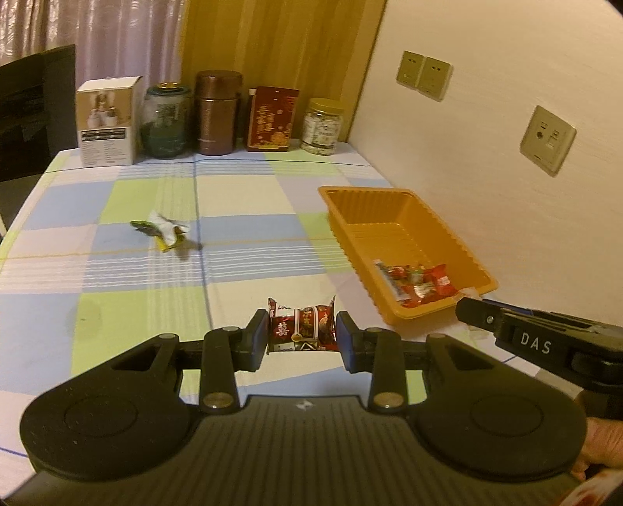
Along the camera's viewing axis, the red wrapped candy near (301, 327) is 15 cm out.
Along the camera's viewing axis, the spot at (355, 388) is 29 cm out.
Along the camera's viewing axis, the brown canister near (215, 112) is 58 cm out.
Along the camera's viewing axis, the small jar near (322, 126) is 70 cm out.
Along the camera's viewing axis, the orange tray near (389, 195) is 53 cm out.
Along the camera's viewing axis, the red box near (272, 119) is 65 cm out.
